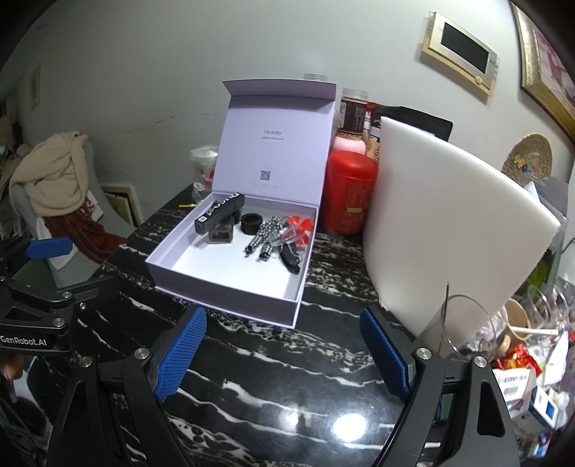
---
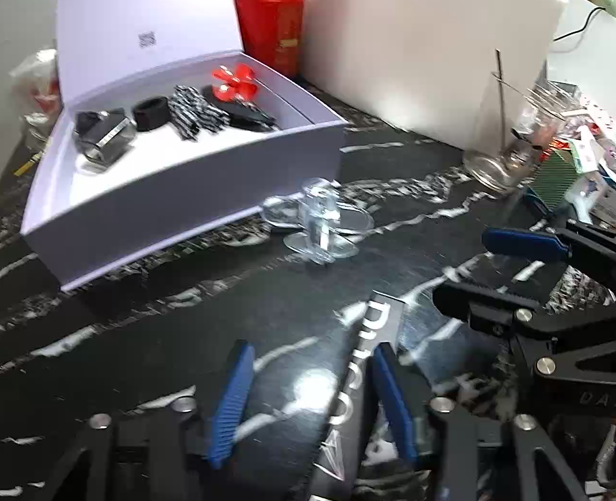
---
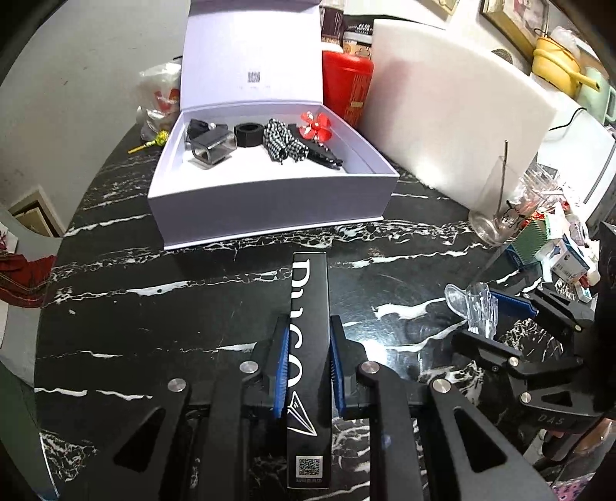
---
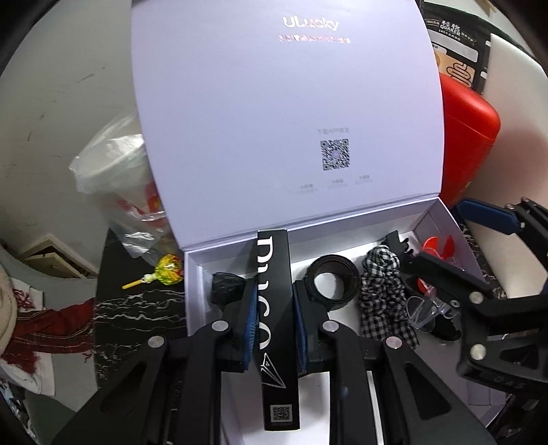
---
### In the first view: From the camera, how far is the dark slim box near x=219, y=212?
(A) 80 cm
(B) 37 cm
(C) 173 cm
B

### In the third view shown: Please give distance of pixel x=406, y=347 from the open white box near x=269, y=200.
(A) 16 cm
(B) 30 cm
A

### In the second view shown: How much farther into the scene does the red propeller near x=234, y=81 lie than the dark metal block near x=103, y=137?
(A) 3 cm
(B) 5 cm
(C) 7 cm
C

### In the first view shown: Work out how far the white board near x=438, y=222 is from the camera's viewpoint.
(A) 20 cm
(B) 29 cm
A

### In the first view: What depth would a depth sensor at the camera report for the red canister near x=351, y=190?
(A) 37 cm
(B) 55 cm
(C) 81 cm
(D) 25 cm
A

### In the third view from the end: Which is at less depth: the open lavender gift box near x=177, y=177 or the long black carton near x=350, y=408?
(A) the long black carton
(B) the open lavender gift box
A

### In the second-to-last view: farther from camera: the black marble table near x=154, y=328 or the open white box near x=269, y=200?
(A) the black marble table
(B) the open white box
B

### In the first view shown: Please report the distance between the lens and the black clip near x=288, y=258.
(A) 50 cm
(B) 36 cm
B

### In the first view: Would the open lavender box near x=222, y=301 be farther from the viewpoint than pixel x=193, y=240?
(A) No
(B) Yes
A

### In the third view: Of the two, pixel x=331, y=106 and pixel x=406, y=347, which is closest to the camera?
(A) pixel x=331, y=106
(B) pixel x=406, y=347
B

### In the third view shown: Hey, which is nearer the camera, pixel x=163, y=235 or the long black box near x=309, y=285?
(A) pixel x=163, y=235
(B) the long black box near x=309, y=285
B

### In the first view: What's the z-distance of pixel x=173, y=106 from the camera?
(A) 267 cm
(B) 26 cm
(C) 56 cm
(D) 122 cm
C

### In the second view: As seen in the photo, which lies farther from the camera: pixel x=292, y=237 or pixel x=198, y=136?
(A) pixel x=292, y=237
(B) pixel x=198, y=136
B

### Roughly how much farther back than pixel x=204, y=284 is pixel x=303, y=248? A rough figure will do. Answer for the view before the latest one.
4 cm

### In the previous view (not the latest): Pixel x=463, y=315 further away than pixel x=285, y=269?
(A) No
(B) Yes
A

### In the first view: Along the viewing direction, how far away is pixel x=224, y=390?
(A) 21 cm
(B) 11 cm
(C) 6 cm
A

